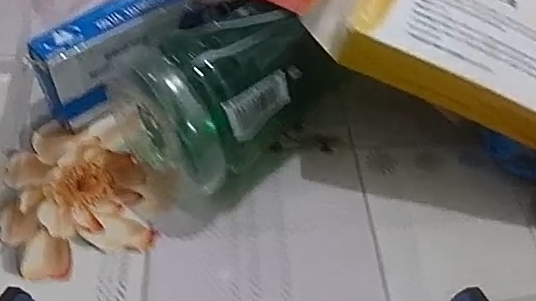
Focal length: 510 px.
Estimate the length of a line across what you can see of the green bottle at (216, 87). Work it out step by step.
True size ≈ 6.2 cm
Edge pixels: (173, 34), (267, 148)
Size in pixels = sqrt((267 - 173)^2 + (148 - 34)^2) = 148 px
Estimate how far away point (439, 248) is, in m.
0.208
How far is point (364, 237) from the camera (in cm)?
21.4
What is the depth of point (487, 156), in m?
0.242
